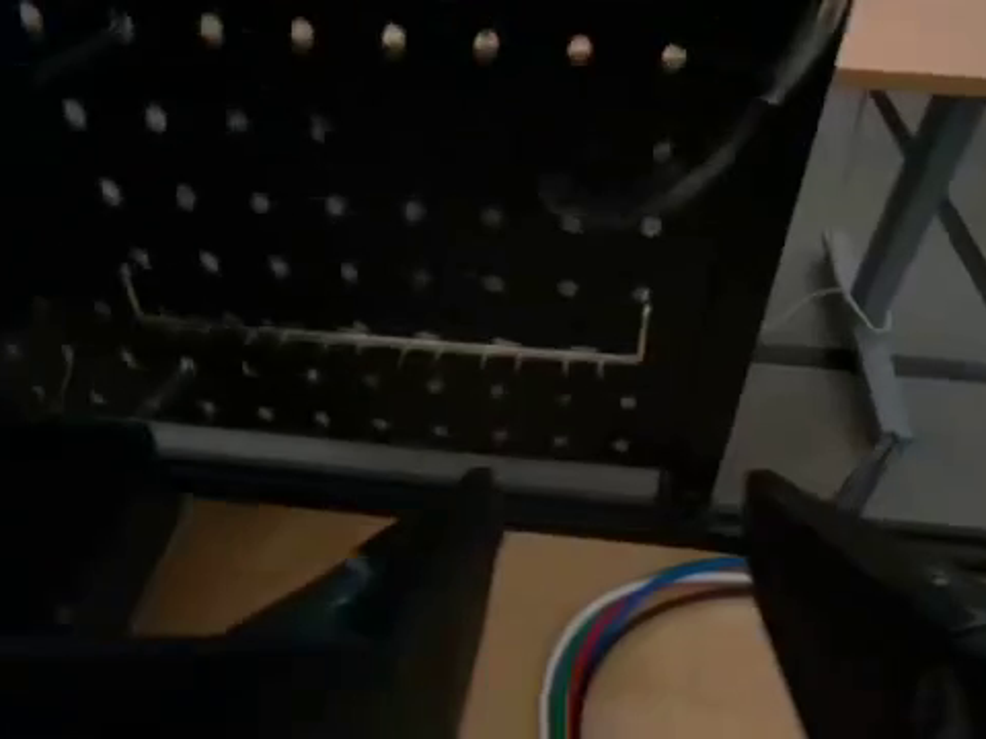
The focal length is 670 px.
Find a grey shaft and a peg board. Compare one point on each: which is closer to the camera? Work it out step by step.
Grey shaft: at (950, 124), depth ≈ 125.8 cm
Peg board: at (346, 257), depth ≈ 28.2 cm
Compare the depths: 28.2 < 125.8
Answer: peg board
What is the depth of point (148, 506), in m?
0.293
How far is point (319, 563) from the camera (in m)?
0.360
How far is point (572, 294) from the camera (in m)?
0.284
